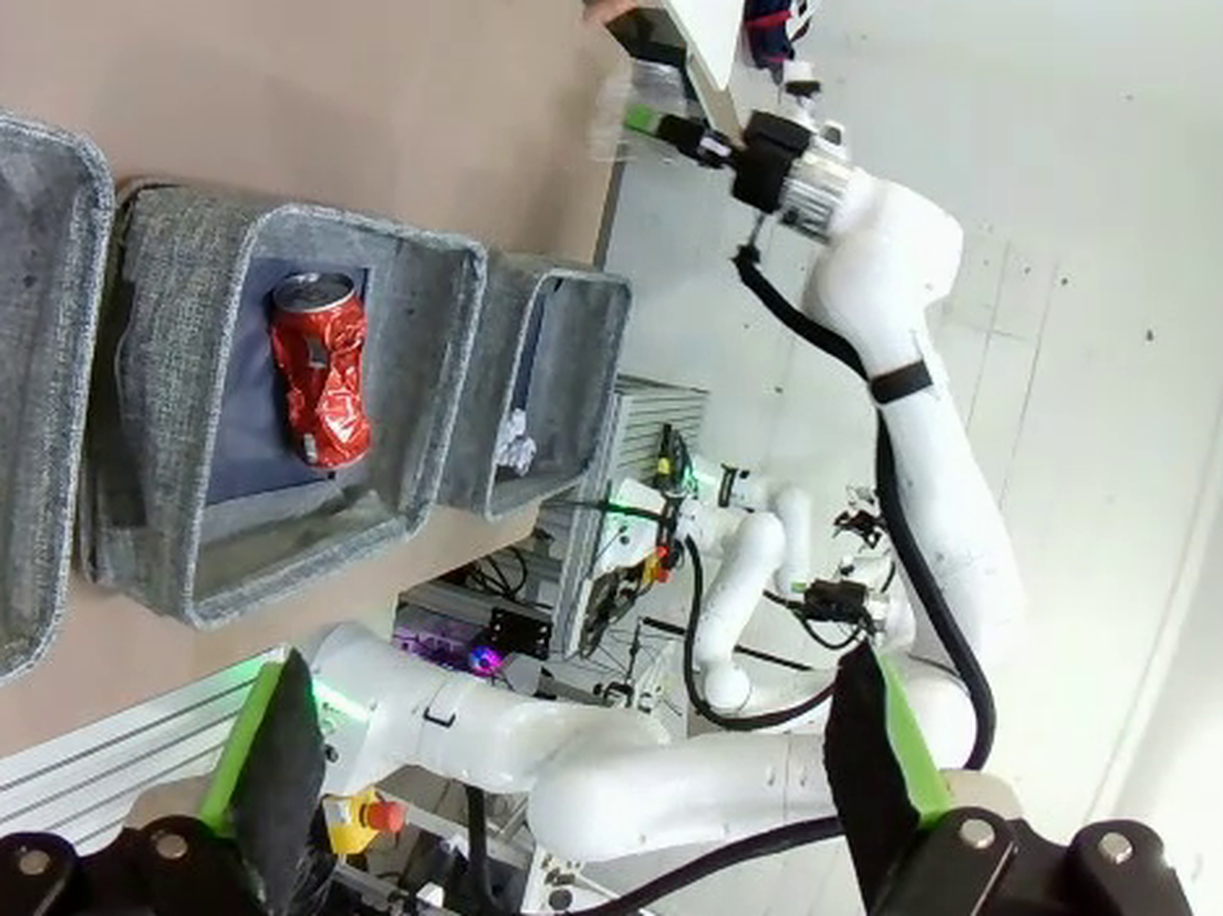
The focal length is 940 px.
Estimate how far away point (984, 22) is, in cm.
278.1
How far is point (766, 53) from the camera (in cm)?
244.2
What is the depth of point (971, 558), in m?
0.730
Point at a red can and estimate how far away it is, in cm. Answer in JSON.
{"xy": [318, 323], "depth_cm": 55.4}
